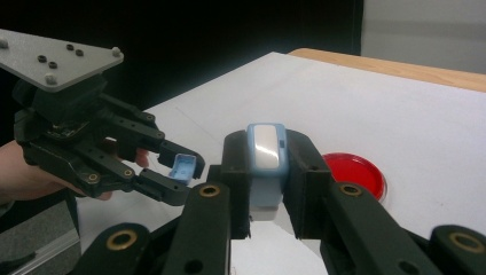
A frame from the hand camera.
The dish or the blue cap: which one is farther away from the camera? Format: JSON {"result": "dish"}
